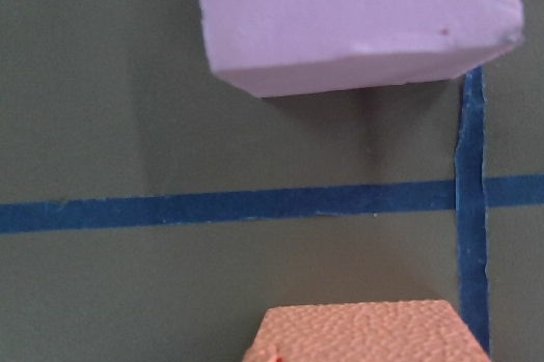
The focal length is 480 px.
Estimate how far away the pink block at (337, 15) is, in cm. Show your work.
Real size ~ 6.3 cm
Opposite edges: (202, 15), (522, 15)
Size in pixels = 522 - 202 = 320 px
Distance = focal length * real size / size in pixels = 480 * 6.3 / 320 = 9.4 cm
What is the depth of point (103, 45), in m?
0.153
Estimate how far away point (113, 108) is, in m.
0.154
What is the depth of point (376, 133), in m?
0.155
